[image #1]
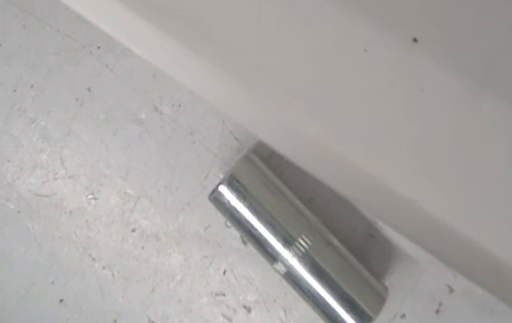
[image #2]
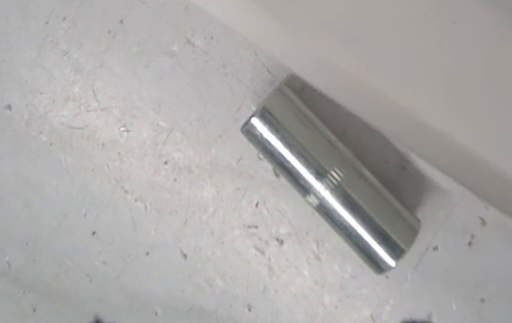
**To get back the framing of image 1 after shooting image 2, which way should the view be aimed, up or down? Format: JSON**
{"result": "up"}

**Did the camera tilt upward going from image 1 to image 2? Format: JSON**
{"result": "no"}

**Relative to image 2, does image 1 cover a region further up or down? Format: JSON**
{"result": "up"}

